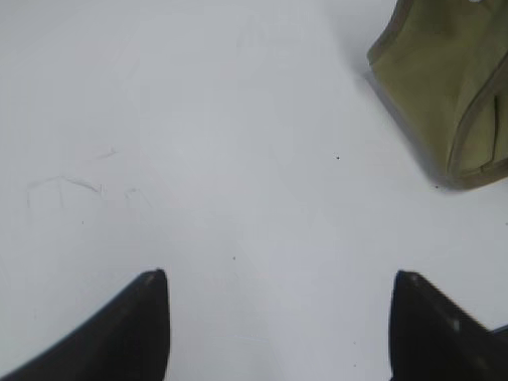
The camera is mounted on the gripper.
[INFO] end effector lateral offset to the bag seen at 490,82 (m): right: 0.141
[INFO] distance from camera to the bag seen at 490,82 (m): 0.325
